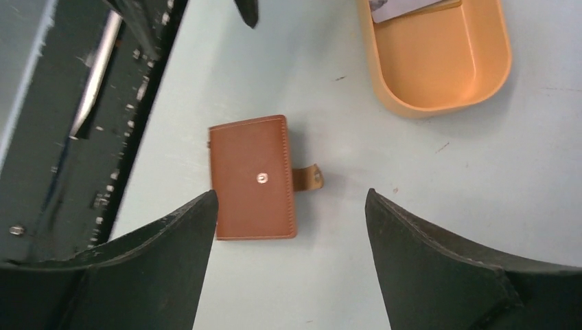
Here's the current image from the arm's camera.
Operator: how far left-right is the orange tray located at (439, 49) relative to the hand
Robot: 13.5 centimeters right
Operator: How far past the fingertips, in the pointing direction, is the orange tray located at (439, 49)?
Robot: approximately 16.8 centimeters
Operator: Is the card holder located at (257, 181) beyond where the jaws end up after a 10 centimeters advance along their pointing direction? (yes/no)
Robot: no
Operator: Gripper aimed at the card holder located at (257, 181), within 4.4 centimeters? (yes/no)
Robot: no
